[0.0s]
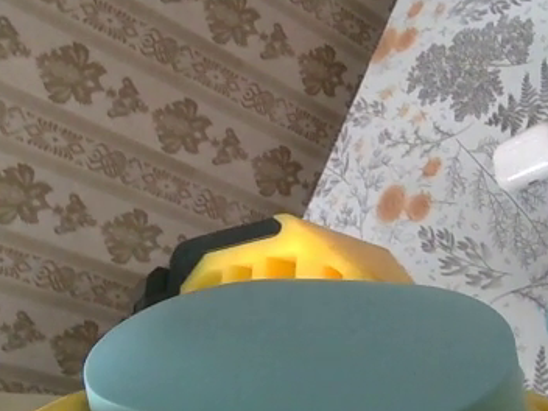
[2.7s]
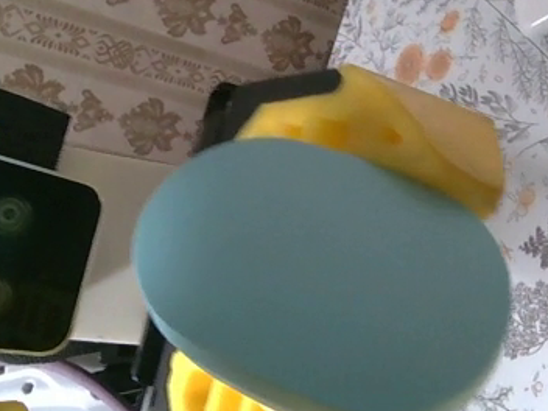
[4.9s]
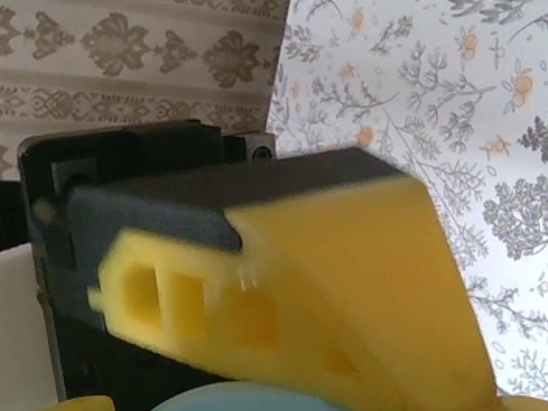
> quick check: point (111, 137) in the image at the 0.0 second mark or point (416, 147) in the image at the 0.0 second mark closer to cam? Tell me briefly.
Point (416, 147) in the image at the 0.0 second mark is nearer the lens.
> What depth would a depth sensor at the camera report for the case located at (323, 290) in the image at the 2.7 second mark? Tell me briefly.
8.3 centimetres, roughly.
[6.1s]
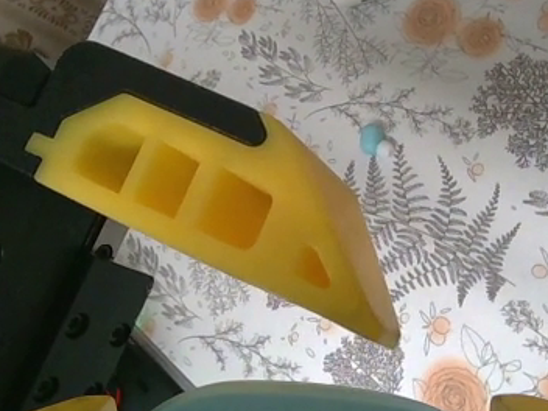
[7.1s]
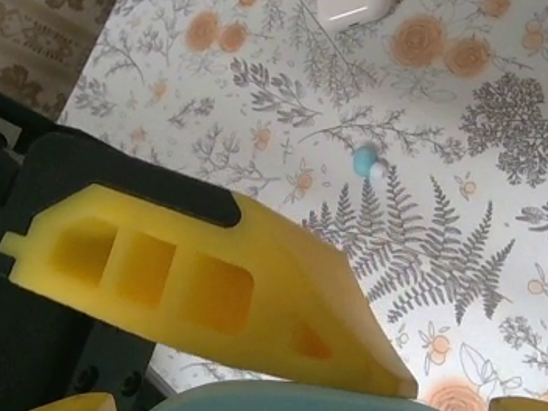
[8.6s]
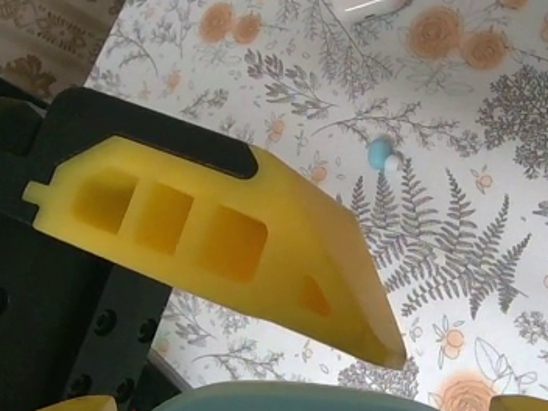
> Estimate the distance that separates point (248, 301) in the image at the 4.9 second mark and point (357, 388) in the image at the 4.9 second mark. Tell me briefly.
Roughly 2.0 centimetres.
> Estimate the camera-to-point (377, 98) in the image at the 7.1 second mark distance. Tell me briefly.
The camera is 43.6 centimetres from point (377, 98) in the image at the 7.1 second mark.
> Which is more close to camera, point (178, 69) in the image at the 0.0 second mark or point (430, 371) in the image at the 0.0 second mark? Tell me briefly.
Point (430, 371) in the image at the 0.0 second mark is the nearer one.
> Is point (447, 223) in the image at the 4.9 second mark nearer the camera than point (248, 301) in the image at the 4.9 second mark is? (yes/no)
no
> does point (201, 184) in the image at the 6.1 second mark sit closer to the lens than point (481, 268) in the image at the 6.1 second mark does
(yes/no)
yes
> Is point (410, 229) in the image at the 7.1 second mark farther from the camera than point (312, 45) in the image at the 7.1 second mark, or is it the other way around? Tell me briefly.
Point (312, 45) in the image at the 7.1 second mark, by depth.
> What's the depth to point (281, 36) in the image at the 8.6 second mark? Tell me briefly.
Point (281, 36) in the image at the 8.6 second mark sits about 50.6 centimetres away.
